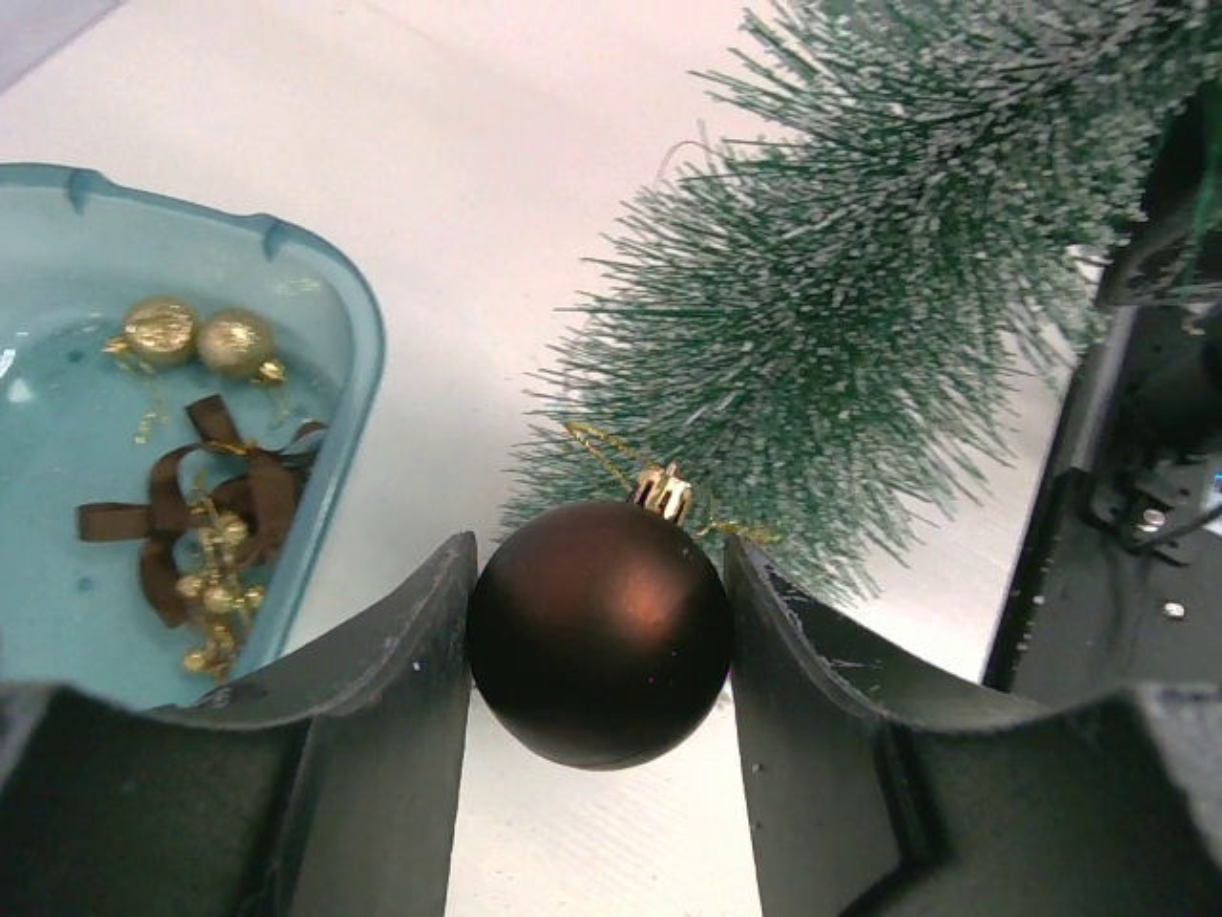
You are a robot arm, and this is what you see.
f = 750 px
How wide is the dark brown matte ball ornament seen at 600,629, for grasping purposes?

4.5 cm

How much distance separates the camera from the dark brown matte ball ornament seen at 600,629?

11.9 cm

